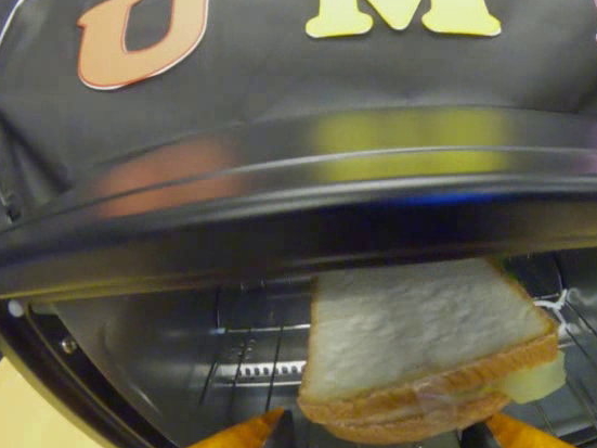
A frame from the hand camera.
pixel (412, 53) depth (millimeters)	509
sensor-to-pixel (532, 51) distance (millimeters)	468
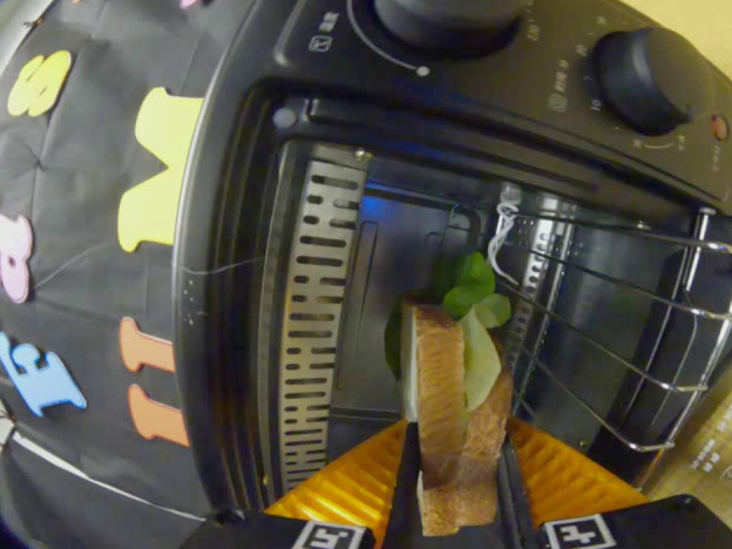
pixel (164, 141) depth (millimeters)	648
sensor-to-sandwich at (452, 407) distance (millimeters)	113
